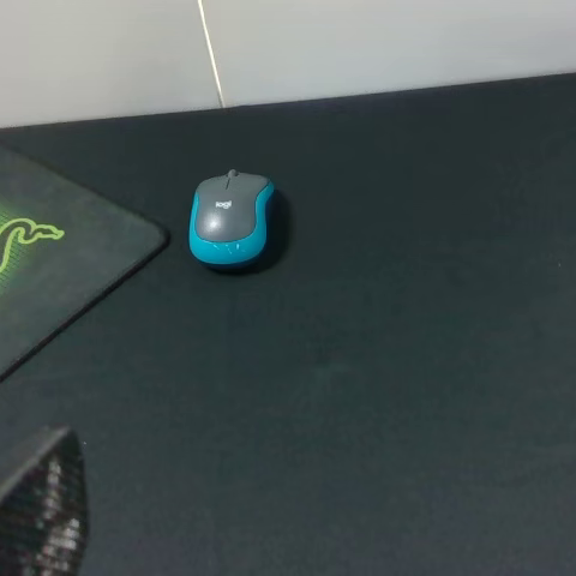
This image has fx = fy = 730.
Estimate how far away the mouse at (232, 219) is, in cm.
51.9
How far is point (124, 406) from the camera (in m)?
0.437
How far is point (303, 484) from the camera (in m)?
0.392
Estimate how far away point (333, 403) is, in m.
0.425
